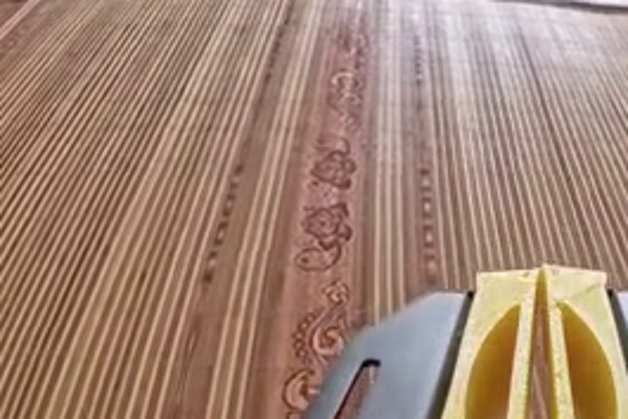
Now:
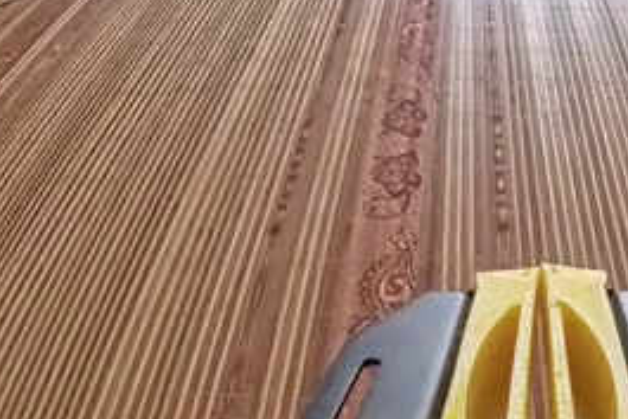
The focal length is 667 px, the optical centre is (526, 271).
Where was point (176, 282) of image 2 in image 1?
[110, 325]
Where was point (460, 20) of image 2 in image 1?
[389, 70]
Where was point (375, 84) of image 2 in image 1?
[305, 131]
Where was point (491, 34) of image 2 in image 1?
[419, 86]
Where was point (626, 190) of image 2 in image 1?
[549, 246]
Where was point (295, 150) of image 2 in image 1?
[225, 196]
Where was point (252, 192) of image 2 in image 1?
[184, 237]
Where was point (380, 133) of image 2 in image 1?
[310, 183]
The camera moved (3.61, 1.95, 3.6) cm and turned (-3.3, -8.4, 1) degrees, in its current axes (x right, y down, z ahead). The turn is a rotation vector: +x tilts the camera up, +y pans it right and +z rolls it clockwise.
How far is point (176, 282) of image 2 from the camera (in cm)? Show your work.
Same point in image 1: (110, 325)
Lens distortion: too large to triangulate
Estimated depth ~ 80.7 cm
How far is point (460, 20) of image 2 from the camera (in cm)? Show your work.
Same point in image 1: (389, 70)
Lens distortion: too large to triangulate
Estimated depth ~ 130.8 cm
